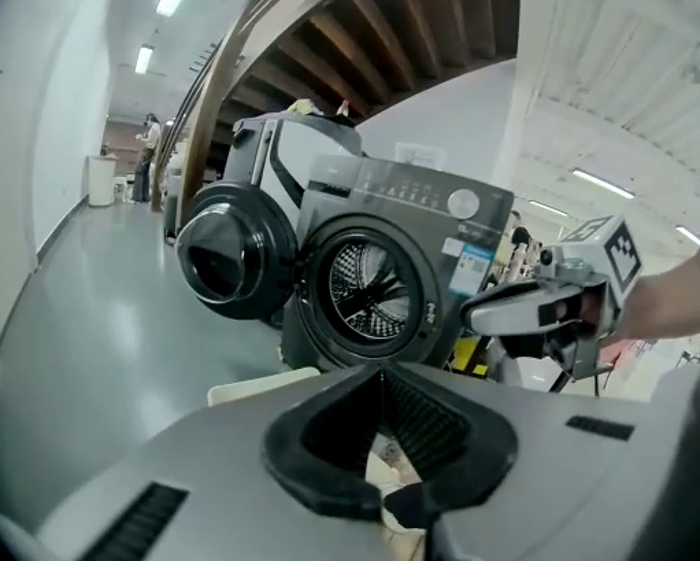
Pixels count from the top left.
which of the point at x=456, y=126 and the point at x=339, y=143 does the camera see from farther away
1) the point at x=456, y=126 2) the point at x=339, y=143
1) the point at x=456, y=126
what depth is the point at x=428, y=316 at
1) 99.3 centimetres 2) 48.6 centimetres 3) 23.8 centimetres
2) 48.6 centimetres
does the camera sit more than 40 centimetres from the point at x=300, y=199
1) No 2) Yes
2) Yes
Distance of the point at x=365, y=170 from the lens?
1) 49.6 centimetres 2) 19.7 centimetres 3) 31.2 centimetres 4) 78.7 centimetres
1) 49.6 centimetres
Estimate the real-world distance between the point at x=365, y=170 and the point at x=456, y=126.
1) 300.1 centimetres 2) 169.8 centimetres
2) 169.8 centimetres
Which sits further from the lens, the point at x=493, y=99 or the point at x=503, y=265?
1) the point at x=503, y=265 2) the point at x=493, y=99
2) the point at x=493, y=99
